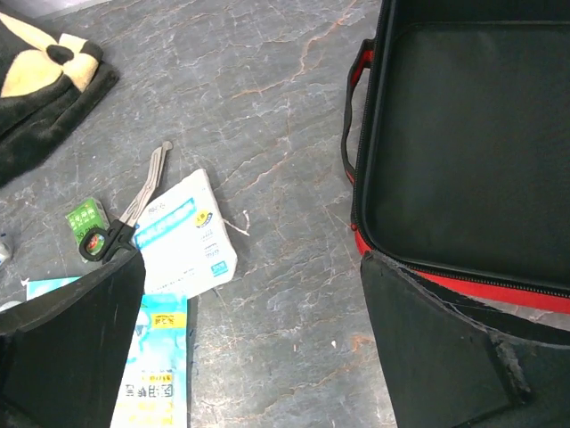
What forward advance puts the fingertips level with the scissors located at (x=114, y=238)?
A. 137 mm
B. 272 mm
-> A. 137 mm
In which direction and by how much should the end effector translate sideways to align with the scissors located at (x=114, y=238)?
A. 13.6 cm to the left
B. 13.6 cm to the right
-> A. 13.6 cm to the left
